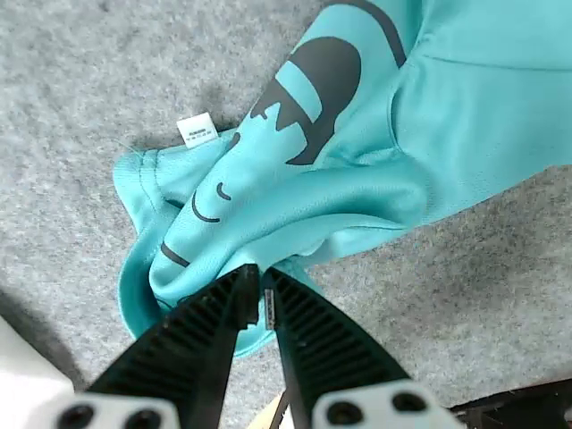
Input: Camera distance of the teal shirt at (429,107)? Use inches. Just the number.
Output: 6.5
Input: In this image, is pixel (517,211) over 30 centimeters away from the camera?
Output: no
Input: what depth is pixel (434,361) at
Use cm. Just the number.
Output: 25.2
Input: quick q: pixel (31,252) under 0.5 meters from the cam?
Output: yes
